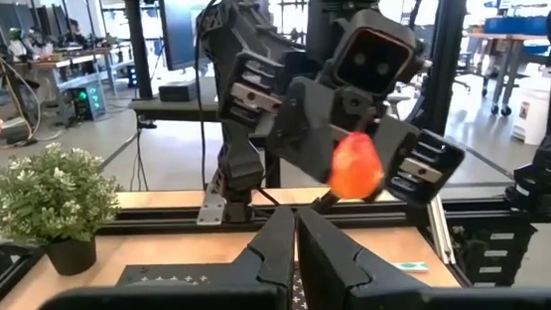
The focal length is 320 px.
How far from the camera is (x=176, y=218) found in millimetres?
688

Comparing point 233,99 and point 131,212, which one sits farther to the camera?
point 131,212

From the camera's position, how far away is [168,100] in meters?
1.140

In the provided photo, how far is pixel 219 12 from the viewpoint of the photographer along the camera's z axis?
19.70 inches

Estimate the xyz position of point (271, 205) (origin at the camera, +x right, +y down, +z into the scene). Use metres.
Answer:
(-0.010, 0.114, 0.729)

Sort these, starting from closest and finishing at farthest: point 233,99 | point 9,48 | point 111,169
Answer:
point 233,99 < point 111,169 < point 9,48

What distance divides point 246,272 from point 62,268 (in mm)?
618

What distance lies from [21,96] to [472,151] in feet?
18.147

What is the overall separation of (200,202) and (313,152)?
59.5 centimetres

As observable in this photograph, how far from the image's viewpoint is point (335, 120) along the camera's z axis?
239mm

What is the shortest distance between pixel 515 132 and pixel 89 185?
4.308 metres

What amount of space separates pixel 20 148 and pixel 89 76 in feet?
5.653

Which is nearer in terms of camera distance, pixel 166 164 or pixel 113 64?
pixel 166 164

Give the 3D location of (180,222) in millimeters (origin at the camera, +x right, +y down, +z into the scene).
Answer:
(-202, 142, 668)

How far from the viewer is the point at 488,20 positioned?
431.8cm

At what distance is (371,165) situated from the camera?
0.520 ft

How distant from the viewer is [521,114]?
11.599 feet

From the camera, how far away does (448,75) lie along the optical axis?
1.813 feet

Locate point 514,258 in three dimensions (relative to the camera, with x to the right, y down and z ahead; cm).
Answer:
(51.0, 22.2, 69.8)

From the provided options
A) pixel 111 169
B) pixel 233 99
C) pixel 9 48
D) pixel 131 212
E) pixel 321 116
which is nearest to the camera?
pixel 321 116

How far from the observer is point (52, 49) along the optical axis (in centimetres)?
464.7

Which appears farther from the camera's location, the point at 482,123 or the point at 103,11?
the point at 103,11

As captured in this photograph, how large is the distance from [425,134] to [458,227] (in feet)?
1.805
